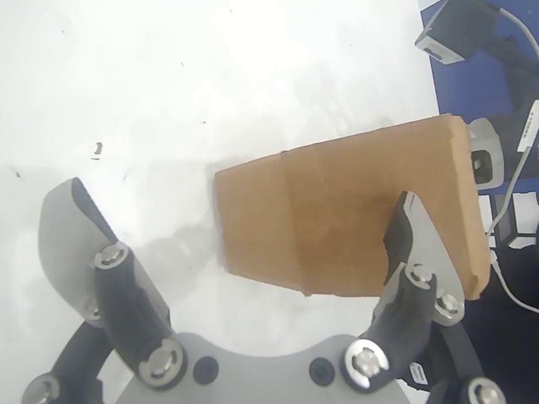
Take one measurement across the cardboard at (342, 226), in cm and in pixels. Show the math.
Physical size ≈ 15.3 cm
Opposite edges: (225, 247), (478, 203)
Size in the image = sqrt((478 - 225)^2 + (247 - 203)^2) = 257 px
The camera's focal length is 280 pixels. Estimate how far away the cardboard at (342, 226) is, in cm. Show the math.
Depth = focal length * physical size / size in the image = 280 * 15.3 / 257 = 16.7 cm
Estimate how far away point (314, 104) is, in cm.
29.2
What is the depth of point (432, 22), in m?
0.177
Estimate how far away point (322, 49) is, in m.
0.312
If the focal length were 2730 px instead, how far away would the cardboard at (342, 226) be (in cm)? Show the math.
Depth = focal length * physical size / size in the image = 2730 * 15.3 / 257 = 162.5 cm
